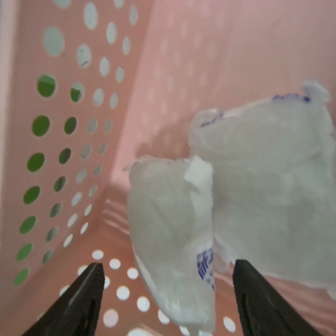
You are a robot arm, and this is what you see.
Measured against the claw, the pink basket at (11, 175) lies left.
